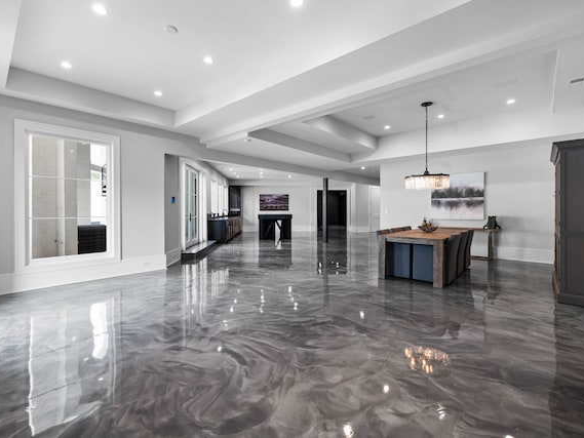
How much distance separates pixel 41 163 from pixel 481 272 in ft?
25.3

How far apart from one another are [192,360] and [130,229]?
156 inches

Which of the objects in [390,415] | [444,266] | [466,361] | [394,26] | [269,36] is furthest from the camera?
[444,266]

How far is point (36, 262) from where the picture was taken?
15.0 ft

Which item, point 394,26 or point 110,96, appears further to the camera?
point 110,96

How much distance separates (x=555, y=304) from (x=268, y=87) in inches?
175

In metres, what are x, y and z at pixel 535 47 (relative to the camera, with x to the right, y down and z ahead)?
(2.21, -1.56, 2.86)

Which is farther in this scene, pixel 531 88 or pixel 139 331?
pixel 531 88

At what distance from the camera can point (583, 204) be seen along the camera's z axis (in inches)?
141

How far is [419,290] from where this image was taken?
4452mm

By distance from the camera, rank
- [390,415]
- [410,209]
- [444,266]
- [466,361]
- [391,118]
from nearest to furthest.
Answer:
[390,415]
[466,361]
[444,266]
[391,118]
[410,209]

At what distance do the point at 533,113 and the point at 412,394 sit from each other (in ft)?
20.6

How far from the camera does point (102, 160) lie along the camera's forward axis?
536 centimetres

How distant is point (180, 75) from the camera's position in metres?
4.23

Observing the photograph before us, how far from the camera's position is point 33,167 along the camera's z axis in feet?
15.1

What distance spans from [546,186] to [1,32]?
900 cm

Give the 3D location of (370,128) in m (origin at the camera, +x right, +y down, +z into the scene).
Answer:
(1.81, -2.10, 7.22)

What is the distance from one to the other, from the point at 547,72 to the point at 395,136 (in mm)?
3600

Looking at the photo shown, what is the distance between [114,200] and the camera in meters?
5.35

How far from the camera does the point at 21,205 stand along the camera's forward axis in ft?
14.3

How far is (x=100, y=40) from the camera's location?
3370mm

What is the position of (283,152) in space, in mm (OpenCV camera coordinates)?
(-205, -1625, 7521)

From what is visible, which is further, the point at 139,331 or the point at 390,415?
the point at 139,331
